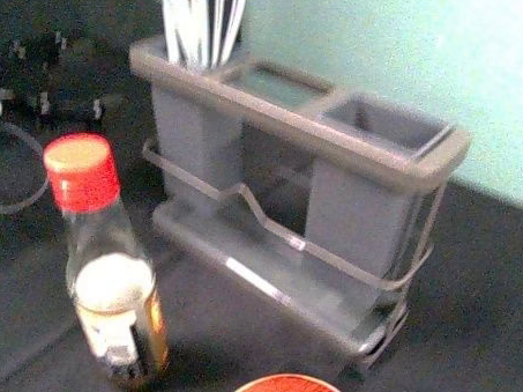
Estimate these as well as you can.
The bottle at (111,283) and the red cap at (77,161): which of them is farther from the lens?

bottle

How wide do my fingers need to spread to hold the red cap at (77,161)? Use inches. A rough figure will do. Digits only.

1

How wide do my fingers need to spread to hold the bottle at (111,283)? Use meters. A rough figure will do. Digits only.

0.04

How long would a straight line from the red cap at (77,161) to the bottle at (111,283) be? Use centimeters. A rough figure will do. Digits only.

7

